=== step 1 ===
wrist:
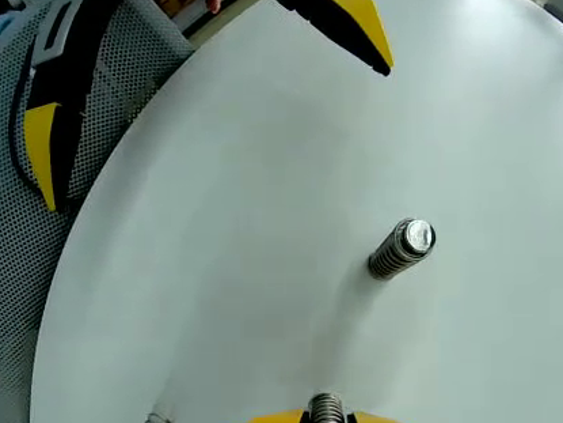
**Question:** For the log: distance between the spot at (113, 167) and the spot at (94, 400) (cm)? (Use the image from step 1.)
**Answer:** 16.1

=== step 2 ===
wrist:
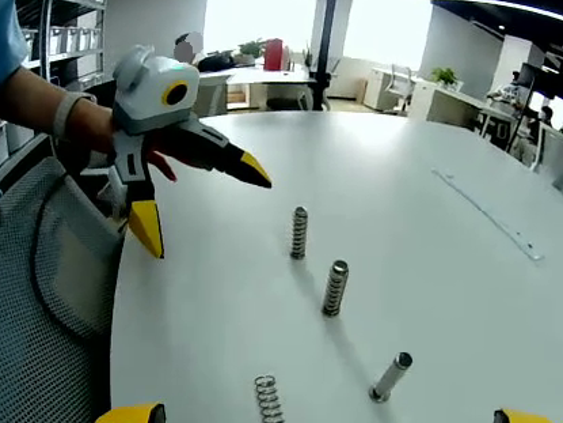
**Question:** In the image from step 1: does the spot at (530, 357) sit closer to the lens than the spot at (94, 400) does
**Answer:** yes

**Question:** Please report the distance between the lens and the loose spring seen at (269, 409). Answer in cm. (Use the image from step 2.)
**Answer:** 17.2

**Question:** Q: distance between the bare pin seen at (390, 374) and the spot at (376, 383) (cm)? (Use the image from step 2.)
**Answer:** 3.0

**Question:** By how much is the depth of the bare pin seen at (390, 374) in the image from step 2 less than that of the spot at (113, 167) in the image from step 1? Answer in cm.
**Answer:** 2.8

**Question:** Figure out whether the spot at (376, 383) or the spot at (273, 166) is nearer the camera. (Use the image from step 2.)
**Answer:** spot at (376, 383)

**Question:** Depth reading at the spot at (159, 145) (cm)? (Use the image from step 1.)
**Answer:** 18.7

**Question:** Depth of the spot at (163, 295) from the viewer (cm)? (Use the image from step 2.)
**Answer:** 26.3

